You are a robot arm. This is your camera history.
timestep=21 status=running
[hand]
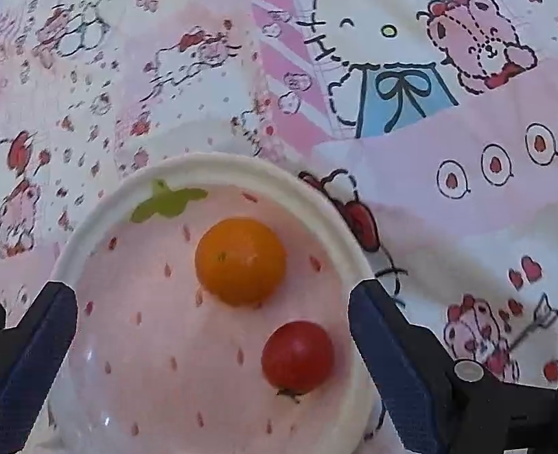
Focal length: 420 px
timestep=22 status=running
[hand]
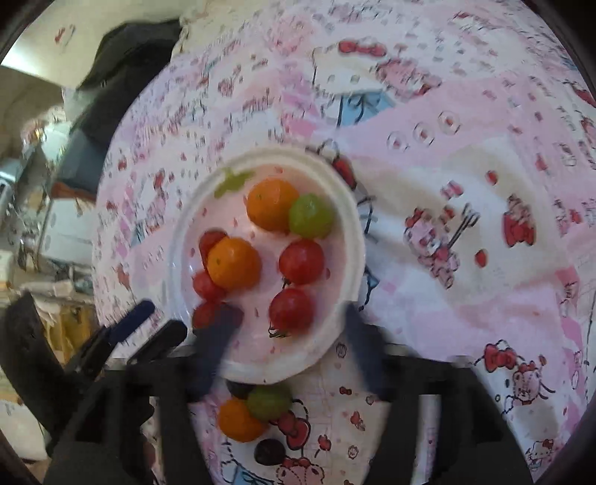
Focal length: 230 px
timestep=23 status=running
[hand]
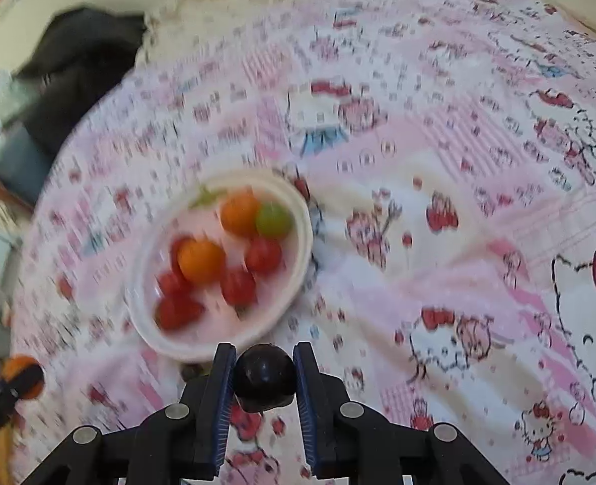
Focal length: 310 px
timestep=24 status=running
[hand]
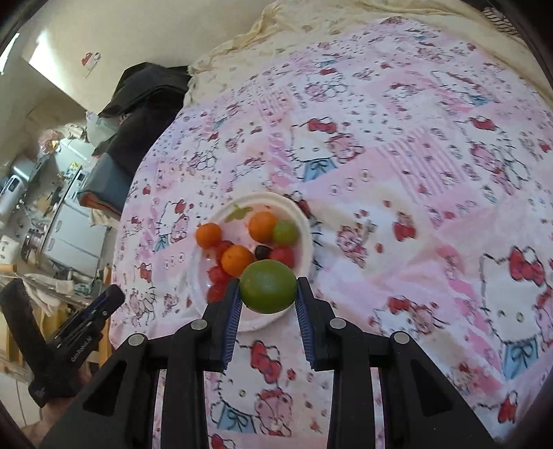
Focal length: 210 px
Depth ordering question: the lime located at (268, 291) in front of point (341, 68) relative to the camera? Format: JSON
{"result": true}
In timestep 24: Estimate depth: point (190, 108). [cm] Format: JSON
{"result_cm": 72.1}
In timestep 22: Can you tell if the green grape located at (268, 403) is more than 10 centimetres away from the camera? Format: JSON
{"result": true}
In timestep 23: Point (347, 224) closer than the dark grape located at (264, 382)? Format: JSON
{"result": false}
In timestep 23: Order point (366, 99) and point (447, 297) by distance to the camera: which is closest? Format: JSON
{"result": "point (447, 297)"}
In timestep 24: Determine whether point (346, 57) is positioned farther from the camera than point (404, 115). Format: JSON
{"result": true}
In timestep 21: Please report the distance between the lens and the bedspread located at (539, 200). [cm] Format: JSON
{"result_cm": 15.4}
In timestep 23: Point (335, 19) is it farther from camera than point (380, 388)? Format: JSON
{"result": true}
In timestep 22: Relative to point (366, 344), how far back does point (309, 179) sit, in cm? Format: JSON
{"result_cm": 8.4}
